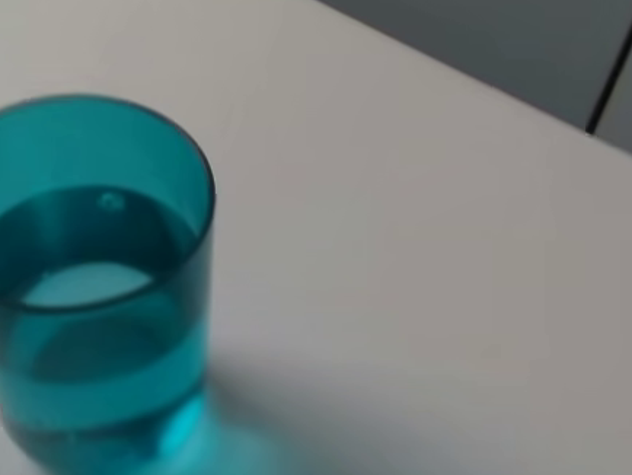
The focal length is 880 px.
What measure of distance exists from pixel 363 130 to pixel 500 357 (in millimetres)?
115

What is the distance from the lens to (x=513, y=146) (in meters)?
0.378

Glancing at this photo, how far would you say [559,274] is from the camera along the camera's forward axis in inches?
13.36

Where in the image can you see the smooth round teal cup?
[74,274]

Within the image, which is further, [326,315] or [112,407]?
[326,315]

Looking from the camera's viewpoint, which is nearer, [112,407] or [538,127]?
[112,407]

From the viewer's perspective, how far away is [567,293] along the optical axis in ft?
1.098

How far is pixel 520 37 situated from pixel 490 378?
0.281 metres

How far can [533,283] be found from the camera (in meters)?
0.335

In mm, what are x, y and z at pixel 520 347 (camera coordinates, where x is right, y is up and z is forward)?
(73, -39, 317)

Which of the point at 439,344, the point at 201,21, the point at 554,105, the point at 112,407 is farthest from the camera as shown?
the point at 554,105

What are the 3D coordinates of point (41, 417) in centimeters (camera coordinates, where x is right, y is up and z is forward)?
(-7.3, -4.8, 23.9)

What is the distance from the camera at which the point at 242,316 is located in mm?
311

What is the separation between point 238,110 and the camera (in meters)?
0.371

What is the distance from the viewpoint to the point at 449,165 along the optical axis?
14.45 inches

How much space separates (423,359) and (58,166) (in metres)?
0.139

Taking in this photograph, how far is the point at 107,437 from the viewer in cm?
25.1

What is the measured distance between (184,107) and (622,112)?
0.922 ft
